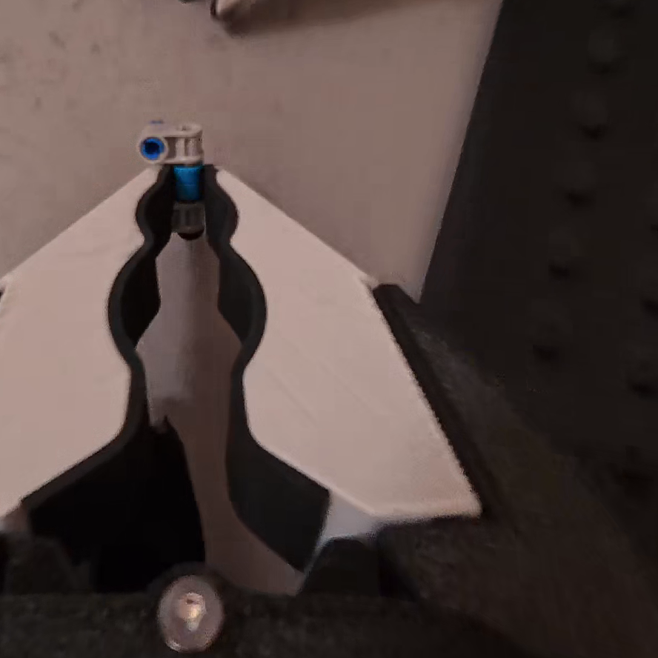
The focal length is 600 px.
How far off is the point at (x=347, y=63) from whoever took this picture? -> 18.5 centimetres
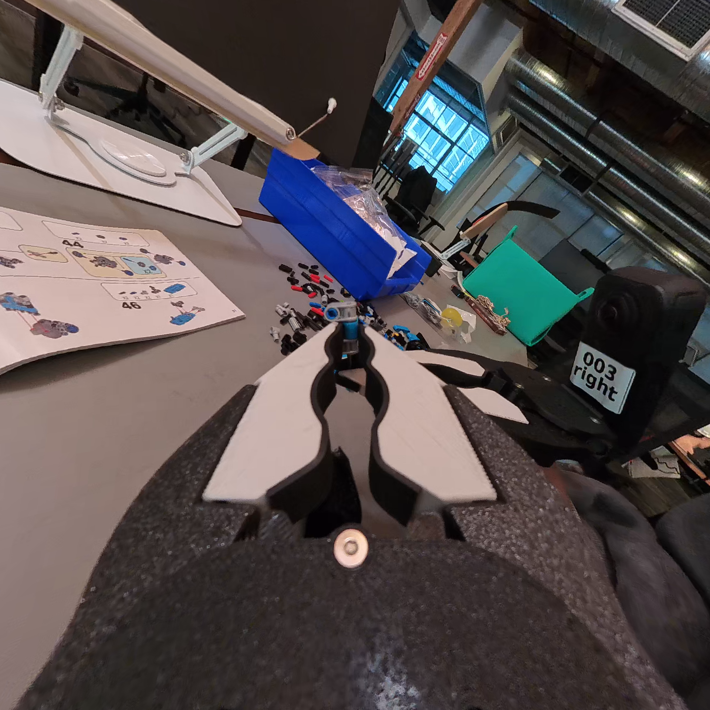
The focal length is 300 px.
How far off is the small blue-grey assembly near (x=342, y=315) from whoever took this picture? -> 14.0 centimetres
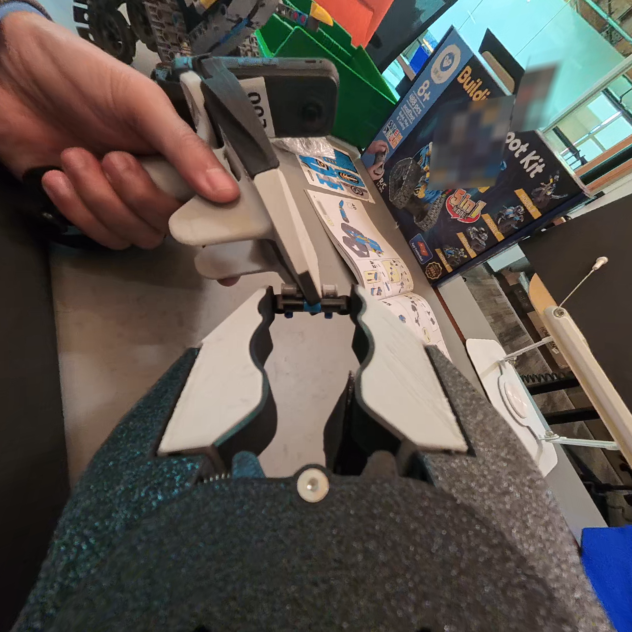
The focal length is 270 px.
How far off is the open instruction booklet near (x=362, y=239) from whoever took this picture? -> 39.3 centimetres
